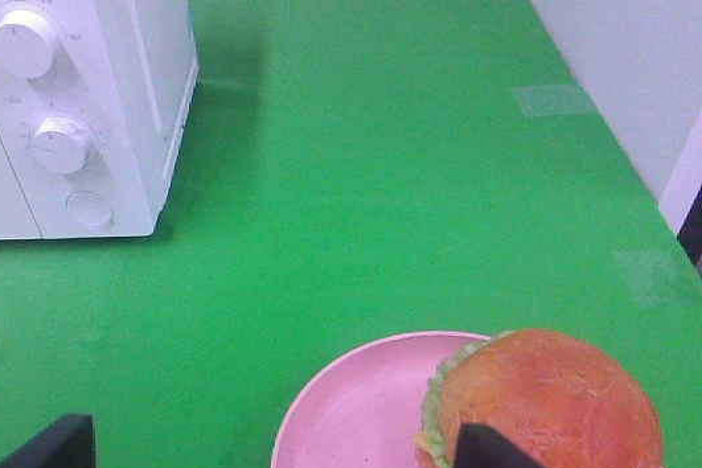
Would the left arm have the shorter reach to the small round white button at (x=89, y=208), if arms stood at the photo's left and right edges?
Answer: yes
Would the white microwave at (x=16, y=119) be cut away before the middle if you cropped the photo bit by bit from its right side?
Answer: no
